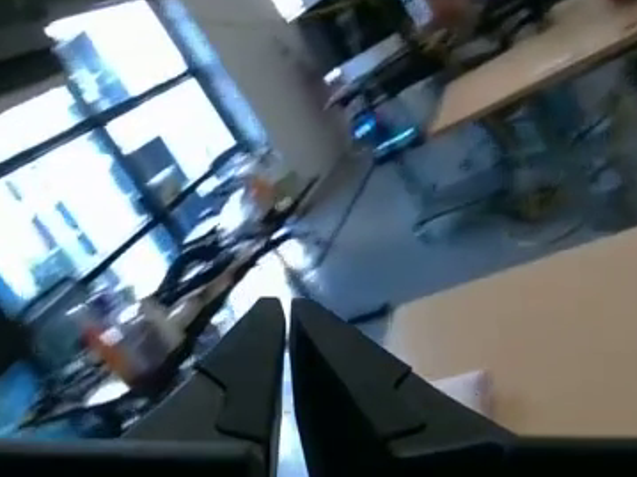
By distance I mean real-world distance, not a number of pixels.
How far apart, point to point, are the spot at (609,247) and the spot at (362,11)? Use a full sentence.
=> The spot at (609,247) and the spot at (362,11) sit about 223.0 cm from each other.
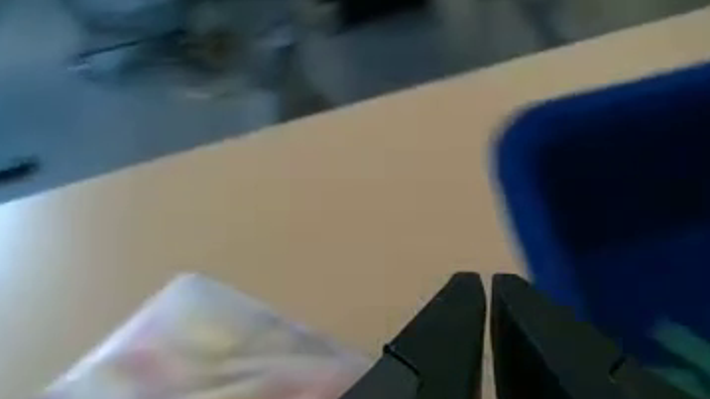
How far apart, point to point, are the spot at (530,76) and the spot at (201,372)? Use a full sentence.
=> The spot at (530,76) and the spot at (201,372) sit about 65.3 cm from each other.
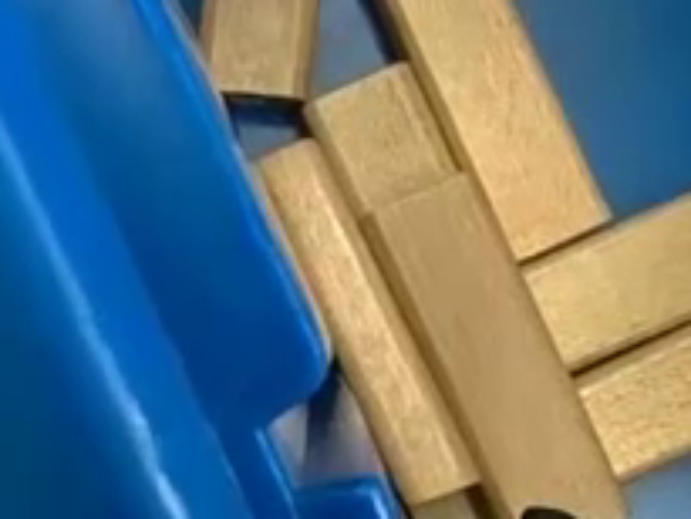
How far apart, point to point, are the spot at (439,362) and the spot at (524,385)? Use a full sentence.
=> The spot at (439,362) and the spot at (524,385) sit about 1.9 cm from each other.
